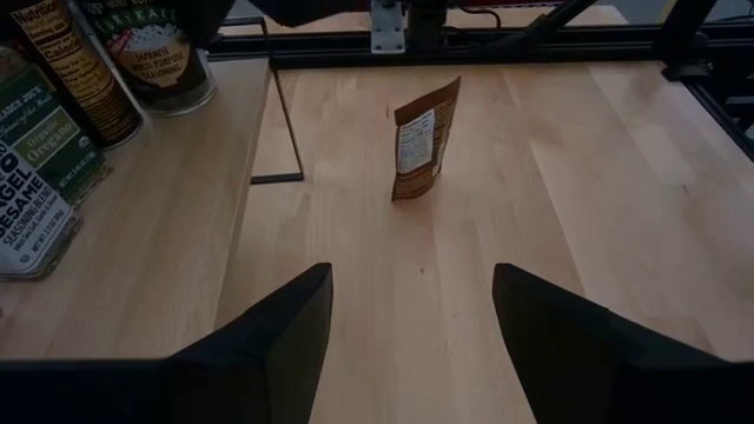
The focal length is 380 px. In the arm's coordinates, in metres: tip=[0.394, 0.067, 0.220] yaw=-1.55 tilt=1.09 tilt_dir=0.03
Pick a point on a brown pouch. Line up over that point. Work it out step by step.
Brown pouch: at (425, 116)
Where the gripper would land: below the picture
Error right in the picture ~ 0.028 m
Error up in the picture ~ 0.231 m
Picture right, in the arm's axes = (cos(yaw), sin(yaw)) = (cos(-1.55), sin(-1.55)) = (0.021, -1.000)
Picture up, in the arm's axes = (-sin(yaw), cos(yaw)) = (1.000, 0.021)
Move = error right * picture right + error up * picture up = 0.028 * (0.021, -1.000) + 0.231 * (1.000, 0.021) = (0.232, -0.023) m
New position = tip + move = (0.394, 0.067) + (0.232, -0.023) = (0.626, 0.044) m
Distance to move = sqrt(0.232**2 + (-0.023)**2) = 0.233 m
Lined up already (within 0.02 m)? 0.233 >= 0.02, so no
